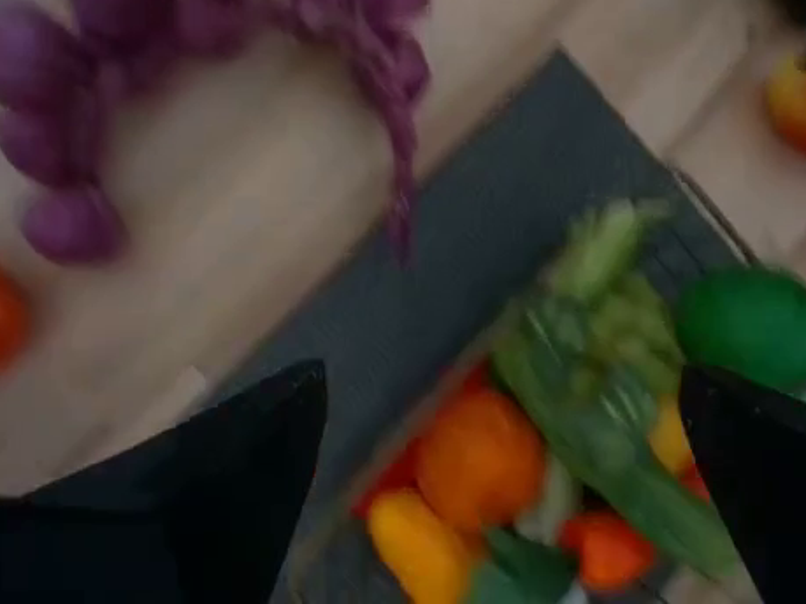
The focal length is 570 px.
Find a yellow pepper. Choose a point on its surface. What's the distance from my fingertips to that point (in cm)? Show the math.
Where the fingertips would meet: pixel (513, 392), depth: about 11.0 cm
Yellow pepper: pixel (427, 557), depth: about 31.0 cm
Ahead = object depth - fingertip depth = 31.0 - 11.0 = 20.0 cm
Right of the fingertips: about -2.8 cm
Down from the fingertips: about 12.6 cm
Total distance = sqrt(ahead^2 + right^2 + down^2) = sqrt(20.0^2 + (-2.8)^2 + 12.6^2) = 23.8 cm
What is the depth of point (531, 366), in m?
0.30
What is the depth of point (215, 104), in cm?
35.2
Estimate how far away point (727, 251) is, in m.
0.46
